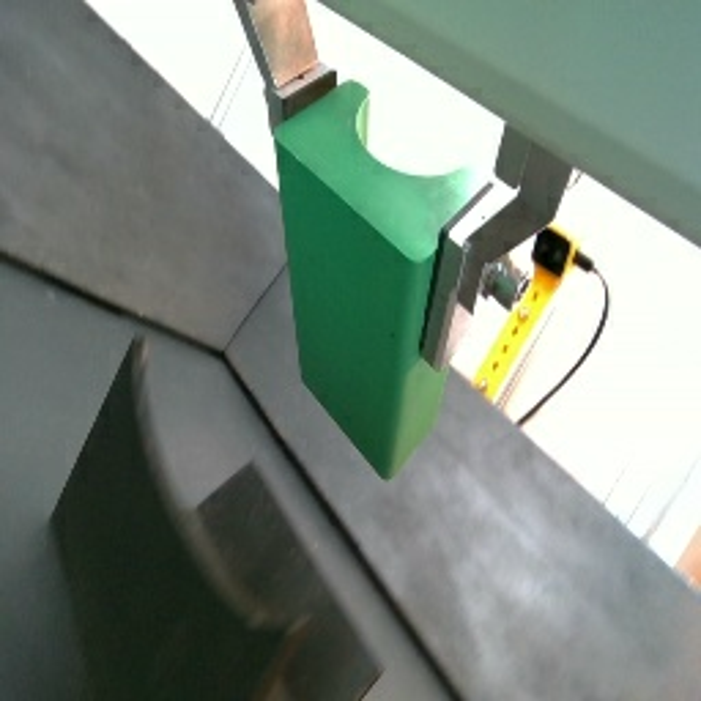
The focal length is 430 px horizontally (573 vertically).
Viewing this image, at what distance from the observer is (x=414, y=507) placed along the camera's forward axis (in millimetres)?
374

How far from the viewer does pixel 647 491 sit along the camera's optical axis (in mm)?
418

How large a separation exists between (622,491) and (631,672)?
0.161 metres

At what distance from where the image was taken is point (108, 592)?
0.160 metres

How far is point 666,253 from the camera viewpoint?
0.479 meters

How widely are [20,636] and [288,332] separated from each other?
1.236 ft

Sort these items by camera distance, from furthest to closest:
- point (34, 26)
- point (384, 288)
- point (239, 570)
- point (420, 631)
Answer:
point (34, 26), point (420, 631), point (239, 570), point (384, 288)

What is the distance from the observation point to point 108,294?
380mm

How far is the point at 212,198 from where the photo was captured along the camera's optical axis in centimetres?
49.4

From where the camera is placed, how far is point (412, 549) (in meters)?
0.352

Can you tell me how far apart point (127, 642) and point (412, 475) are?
283mm

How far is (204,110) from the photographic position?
990 millimetres

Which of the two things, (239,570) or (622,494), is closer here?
(239,570)

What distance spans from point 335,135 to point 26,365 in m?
0.231

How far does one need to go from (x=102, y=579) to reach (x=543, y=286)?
0.492 m

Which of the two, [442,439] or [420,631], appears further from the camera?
[442,439]

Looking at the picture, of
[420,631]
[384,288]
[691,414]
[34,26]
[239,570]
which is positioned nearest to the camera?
[384,288]

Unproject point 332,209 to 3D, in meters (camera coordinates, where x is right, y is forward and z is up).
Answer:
(-0.003, 0.122, 0.031)

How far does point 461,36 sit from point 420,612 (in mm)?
315

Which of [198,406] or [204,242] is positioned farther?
[204,242]

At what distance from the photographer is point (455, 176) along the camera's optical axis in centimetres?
11.9

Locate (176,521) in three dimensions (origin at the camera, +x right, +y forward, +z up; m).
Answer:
(-0.057, 0.147, -0.043)

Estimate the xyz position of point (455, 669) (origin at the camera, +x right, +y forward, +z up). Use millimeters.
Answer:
(80, 301, -168)
